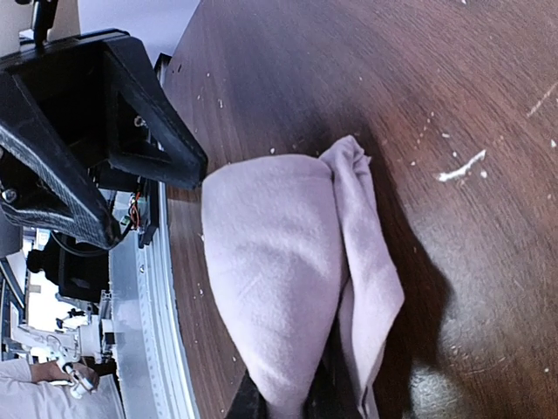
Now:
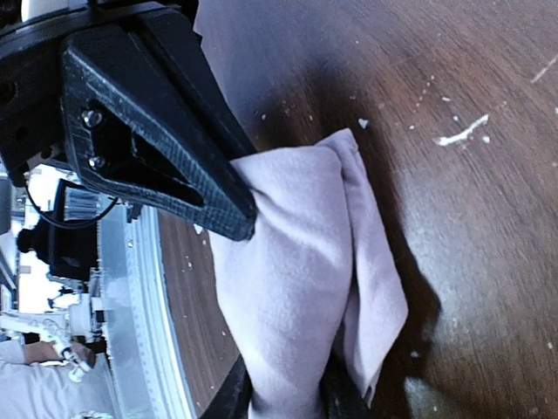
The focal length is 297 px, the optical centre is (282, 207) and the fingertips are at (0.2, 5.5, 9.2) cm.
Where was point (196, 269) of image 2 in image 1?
[207, 296]
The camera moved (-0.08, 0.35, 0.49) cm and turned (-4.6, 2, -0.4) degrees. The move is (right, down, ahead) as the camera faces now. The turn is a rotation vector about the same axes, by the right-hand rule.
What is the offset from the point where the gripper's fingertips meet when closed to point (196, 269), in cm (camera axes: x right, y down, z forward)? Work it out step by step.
Same point in image 1: (207, 296)
Lens distortion: small
With the camera's turn undone = (207, 296) rotated by (4.6, -2, 0.4) degrees = (197, 271)
Shift in y = 271 - 269 = 2 px, too small to triangulate
Depth: about 18.2 cm
Right of the camera: about -5.5 cm
Down from the camera: about 4.0 cm
Offset = (right, down, depth) - fingertips = (-5.5, 4.0, 18.2) - (0.2, 5.5, 9.2) = (-5.7, -1.5, 9.0) cm
Would closing now pinch that exact spot? no
